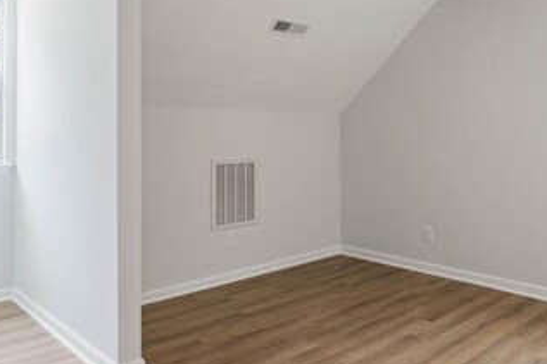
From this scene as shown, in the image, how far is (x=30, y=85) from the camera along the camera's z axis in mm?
3825

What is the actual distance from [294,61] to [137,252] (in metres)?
2.15

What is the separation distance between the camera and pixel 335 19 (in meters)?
4.02

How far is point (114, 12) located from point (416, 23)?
283cm

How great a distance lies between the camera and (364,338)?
10.8ft

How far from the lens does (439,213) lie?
4.49 m

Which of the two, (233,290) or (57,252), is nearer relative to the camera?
(57,252)

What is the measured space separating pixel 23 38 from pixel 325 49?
229 cm

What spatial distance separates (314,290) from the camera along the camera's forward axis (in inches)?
167

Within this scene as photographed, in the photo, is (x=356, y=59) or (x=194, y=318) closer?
(x=194, y=318)

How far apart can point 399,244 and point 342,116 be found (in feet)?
4.71

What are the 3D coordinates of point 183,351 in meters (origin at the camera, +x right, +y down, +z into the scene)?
(-0.51, 0.98, 3.22)

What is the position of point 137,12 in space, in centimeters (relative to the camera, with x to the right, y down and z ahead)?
(-71, -90, 274)

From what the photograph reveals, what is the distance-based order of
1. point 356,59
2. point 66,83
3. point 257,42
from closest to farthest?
point 66,83, point 257,42, point 356,59

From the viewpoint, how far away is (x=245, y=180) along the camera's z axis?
4.65m

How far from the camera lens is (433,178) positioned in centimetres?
451

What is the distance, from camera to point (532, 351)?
9.85 ft

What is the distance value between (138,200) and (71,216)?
66 centimetres

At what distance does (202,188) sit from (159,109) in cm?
75

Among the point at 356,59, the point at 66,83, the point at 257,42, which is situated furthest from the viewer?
the point at 356,59

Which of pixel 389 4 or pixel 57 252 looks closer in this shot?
pixel 57 252

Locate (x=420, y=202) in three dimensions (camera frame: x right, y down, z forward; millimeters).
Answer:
(1362, 186, 4641)

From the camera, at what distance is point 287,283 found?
445 centimetres
